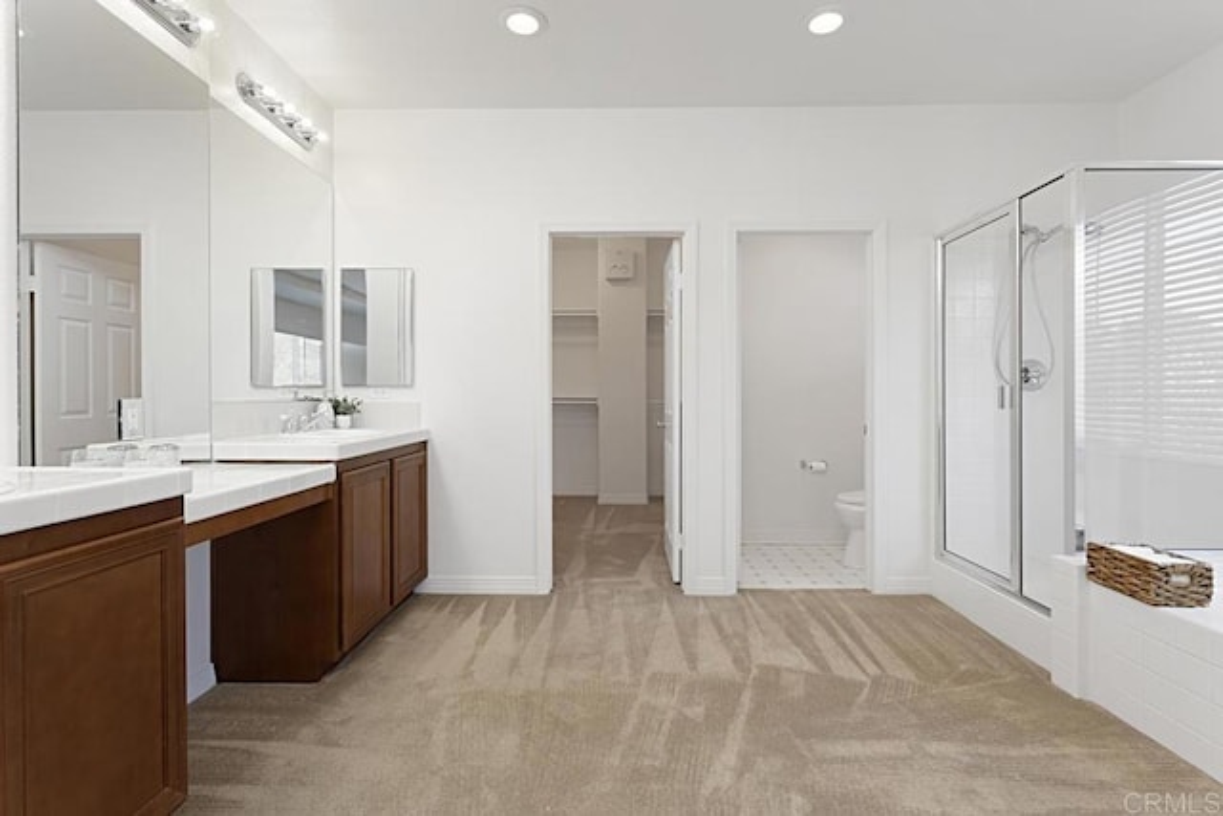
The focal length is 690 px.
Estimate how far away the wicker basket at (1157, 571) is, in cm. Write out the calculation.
Endpoints: (1085, 559), (1214, 592)
Real span ≈ 38.8 cm
Apparent span = √((1214 - 1085)² + (592 - 559)²) = 133 px
Depth = focal length · real span / apparent span = 690 · 38.8 / 133 = 201.3 cm
